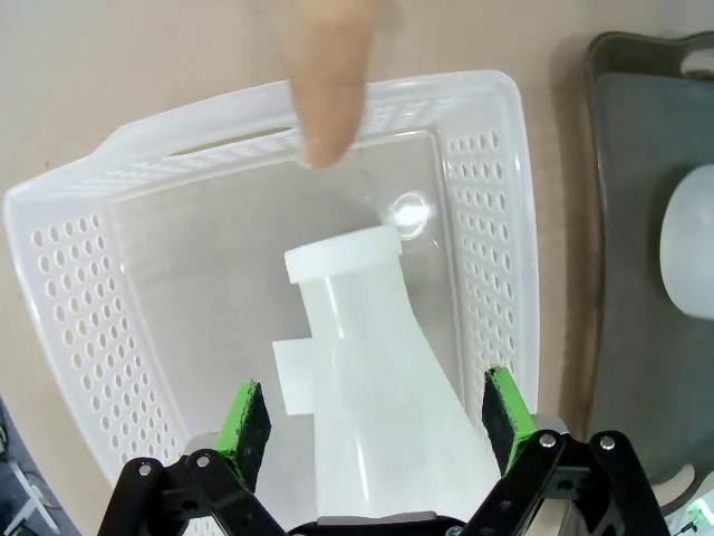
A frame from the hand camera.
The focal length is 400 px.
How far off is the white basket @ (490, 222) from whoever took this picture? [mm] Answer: The white basket @ (490, 222) has a depth from the camera of 164mm.
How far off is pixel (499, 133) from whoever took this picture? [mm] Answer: Pixel (499, 133) has a depth from the camera of 135mm.
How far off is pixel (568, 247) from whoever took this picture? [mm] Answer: Pixel (568, 247) has a depth from the camera of 214mm.
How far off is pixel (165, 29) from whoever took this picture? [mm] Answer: Pixel (165, 29) has a depth from the camera of 172mm.
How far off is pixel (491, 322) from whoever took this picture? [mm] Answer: Pixel (491, 322) has a depth from the camera of 185mm.
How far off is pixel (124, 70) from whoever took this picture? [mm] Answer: Pixel (124, 70) has a depth from the camera of 176mm.
